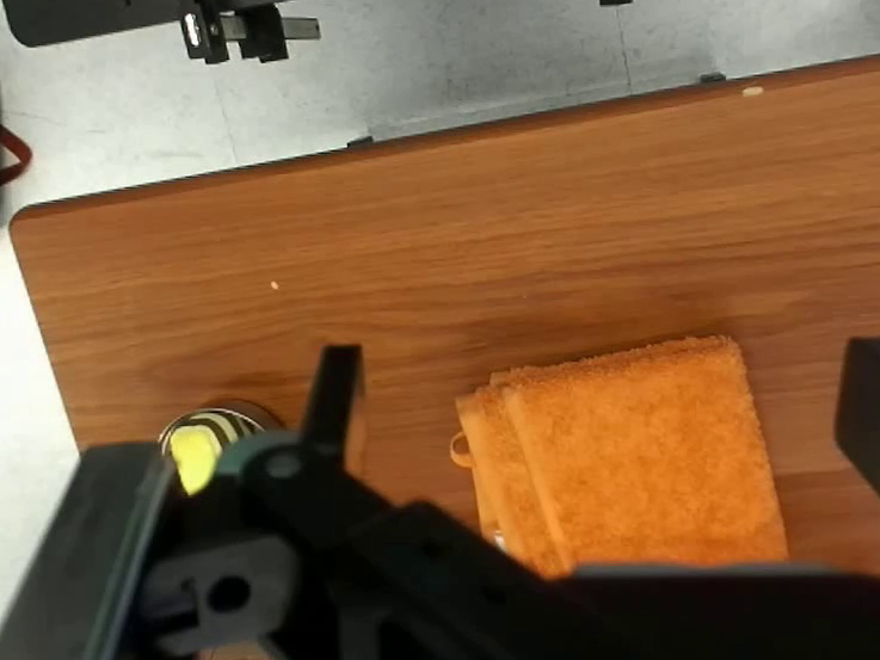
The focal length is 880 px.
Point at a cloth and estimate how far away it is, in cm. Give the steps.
Location: (652, 458)
Edges: (475, 495), (765, 443)
Size in the image = √((765 - 475)² + (495 - 443)²) = 295 px
True size ≈ 18.0 cm
Depth = focal length · true size / size in the image = 880 · 18.0 / 295 = 53.7 cm
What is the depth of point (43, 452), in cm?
158.5
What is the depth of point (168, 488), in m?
0.110
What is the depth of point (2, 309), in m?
1.516
